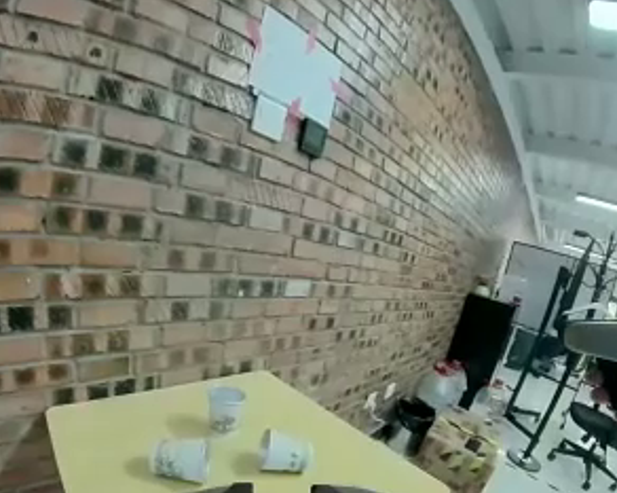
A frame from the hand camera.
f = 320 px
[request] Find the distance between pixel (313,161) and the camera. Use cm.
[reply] 92.9 cm.
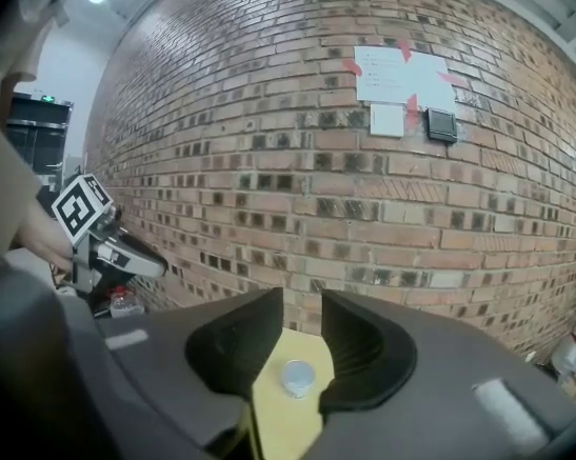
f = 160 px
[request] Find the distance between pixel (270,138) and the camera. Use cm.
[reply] 42.5 cm.
